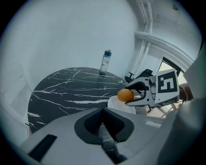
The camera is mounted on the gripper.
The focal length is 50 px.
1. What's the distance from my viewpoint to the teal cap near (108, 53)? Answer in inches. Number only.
16.2
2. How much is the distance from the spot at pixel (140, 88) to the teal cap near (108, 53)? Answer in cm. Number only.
39.7
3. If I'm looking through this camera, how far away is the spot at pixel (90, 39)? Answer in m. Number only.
0.542
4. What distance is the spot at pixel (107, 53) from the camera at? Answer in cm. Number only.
41.0
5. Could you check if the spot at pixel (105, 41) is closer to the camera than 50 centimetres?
no
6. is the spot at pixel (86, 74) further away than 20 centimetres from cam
yes
